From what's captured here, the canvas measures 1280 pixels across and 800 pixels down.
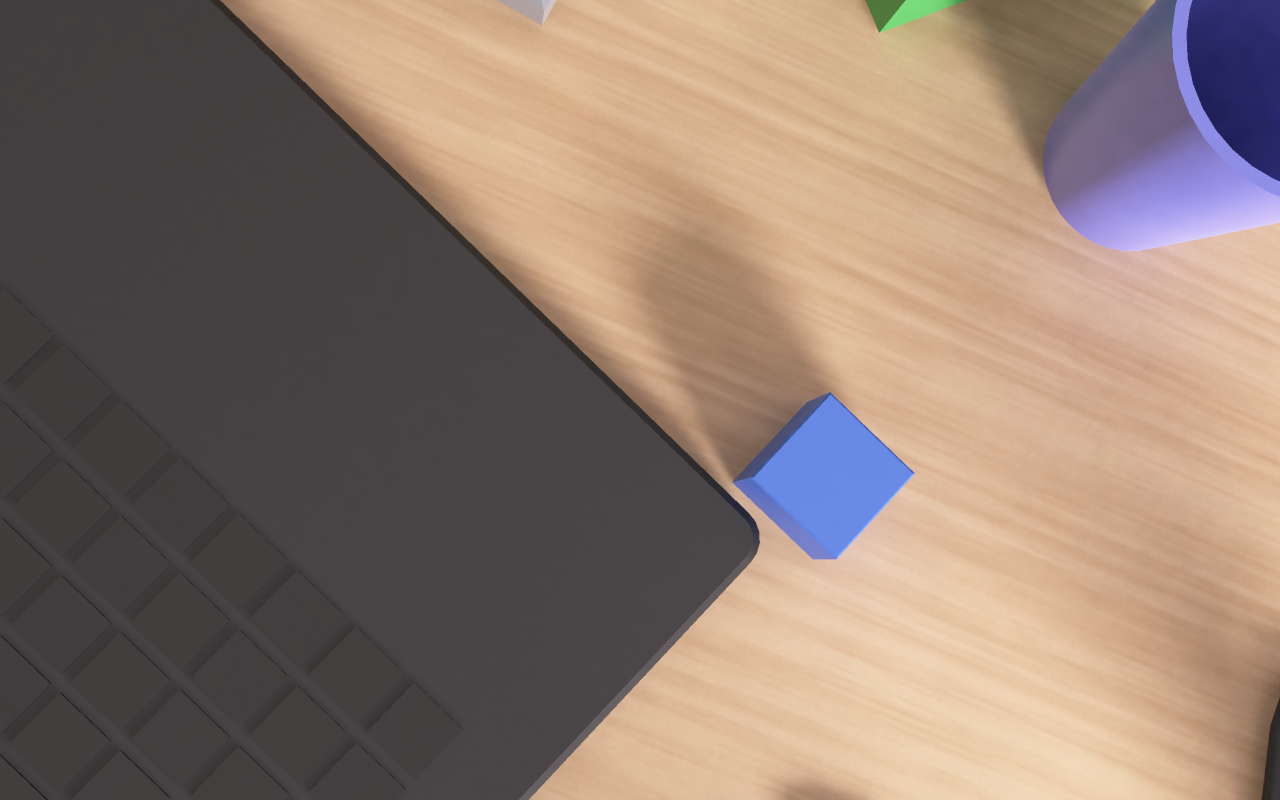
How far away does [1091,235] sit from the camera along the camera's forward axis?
43.7cm

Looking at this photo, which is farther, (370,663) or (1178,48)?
(370,663)

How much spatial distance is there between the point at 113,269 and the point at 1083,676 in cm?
26.0

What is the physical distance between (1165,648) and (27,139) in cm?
30.8

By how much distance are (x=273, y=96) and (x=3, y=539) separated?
0.399ft

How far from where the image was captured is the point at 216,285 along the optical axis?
40.2 centimetres

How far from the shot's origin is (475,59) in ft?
1.405

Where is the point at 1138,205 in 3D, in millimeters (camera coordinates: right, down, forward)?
(116, -45, 393)

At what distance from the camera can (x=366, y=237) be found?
1.336 ft

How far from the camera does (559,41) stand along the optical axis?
43.1 cm

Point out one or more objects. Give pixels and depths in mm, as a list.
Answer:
- block (823, 477): 400 mm

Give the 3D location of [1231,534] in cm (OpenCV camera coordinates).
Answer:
(15.3, 3.5, 43.8)

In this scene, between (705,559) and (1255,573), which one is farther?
(1255,573)

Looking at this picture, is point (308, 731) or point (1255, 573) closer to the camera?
point (308, 731)

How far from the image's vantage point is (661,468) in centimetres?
41.0

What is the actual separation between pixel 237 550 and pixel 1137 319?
23.5cm

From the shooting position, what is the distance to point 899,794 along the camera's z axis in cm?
42.3

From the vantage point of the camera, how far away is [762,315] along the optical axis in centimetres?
43.0
